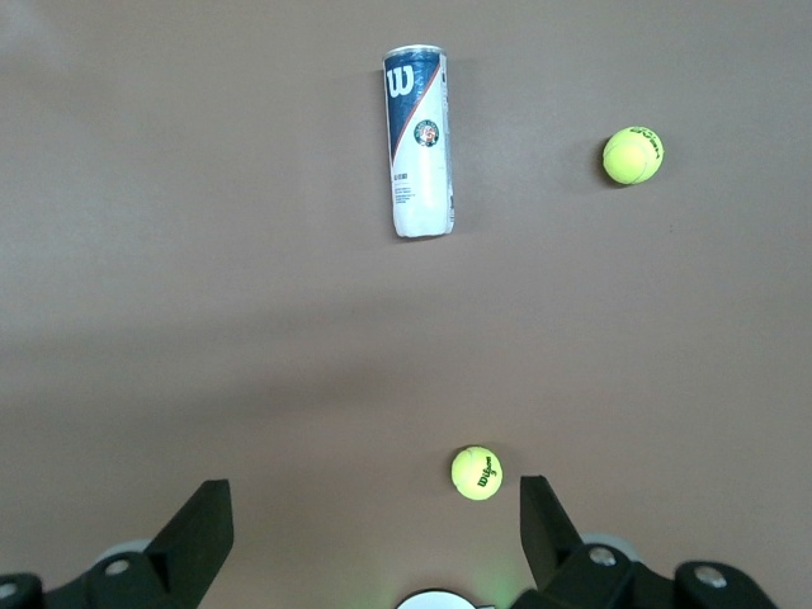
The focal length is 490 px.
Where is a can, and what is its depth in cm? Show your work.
Location: (415, 81)
Edges: (413, 44), (423, 236)
Span in the image = √((423 − 413)² + (236 − 44)²) = 192 px
Actual span ≈ 21.2 cm
Distance from the camera = focal length × actual span ÷ span in the image = 490 × 21.2 ÷ 192 = 54.1 cm
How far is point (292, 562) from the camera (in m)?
0.736
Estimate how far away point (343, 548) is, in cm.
73.0
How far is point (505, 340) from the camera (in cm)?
66.4
